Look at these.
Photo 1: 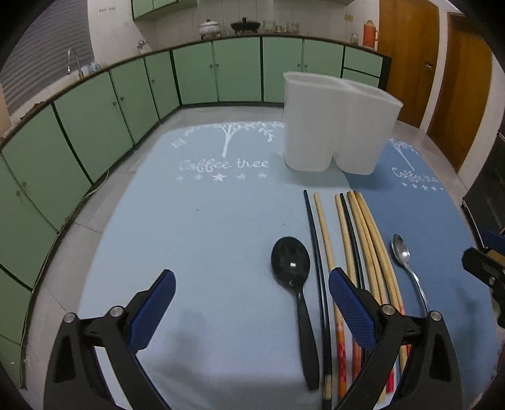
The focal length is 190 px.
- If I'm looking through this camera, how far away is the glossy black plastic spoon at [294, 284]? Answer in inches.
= 5.8
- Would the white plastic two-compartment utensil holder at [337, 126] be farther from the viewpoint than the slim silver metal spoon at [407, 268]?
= yes
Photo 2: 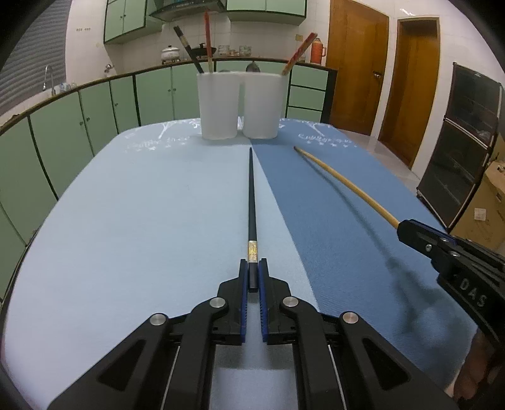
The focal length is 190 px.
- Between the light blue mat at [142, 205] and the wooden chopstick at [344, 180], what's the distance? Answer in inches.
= 9.1
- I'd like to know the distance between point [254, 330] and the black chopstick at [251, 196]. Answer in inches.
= 5.0
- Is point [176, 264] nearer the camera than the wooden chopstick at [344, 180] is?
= yes
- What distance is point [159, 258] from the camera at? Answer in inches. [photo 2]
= 5.5
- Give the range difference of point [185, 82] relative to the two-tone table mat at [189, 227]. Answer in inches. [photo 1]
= 55.3
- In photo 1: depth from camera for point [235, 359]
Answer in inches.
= 4.7
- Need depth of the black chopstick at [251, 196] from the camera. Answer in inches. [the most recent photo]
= 7.7
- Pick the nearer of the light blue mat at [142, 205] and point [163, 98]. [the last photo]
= light blue mat at [142, 205]
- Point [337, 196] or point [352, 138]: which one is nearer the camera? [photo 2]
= point [337, 196]
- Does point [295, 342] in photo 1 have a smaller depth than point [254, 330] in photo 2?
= no
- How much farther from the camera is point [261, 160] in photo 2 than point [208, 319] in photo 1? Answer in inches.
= 4.9
